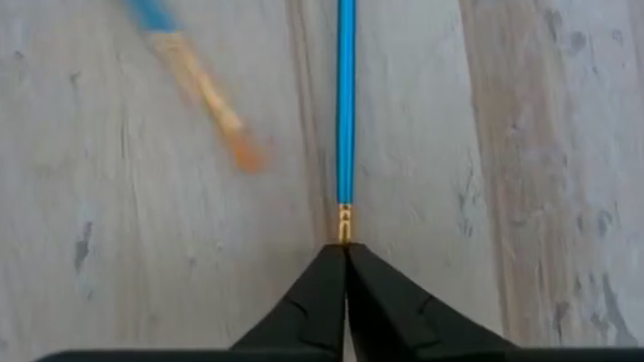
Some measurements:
Query: distance between the blue brush seen at column 345, row 79 and the spot at column 155, row 122? Answer in a sentence.
Result: The segment joining the blue brush seen at column 345, row 79 and the spot at column 155, row 122 has a length of 5.0 centimeters.
Query: How far back from the lens is the spot at column 111, row 123? Answer in a sentence.
Result: The spot at column 111, row 123 lies at roughly 10.4 centimeters from the camera.
Query: How far back from the lens is the blue brush seen at column 345, row 79? Answer in a sentence.
Result: The camera's distance to the blue brush seen at column 345, row 79 comes out to 10.6 centimeters.
Query: Depth estimate for the spot at column 155, row 122, please. Answer in a sentence.
Result: Along the camera's viewing axis, the spot at column 155, row 122 is 10.4 centimeters out.
Query: Determine the distance from the spot at column 90, row 53 to the spot at column 477, row 259. Answer in a sentence.
Result: The spot at column 90, row 53 and the spot at column 477, row 259 sit about 11.4 centimeters from each other.
Query: What's the distance to the spot at column 500, row 70 from the camera position? Answer in a sentence.
Result: The spot at column 500, row 70 appears at a camera distance of 10.9 centimeters.
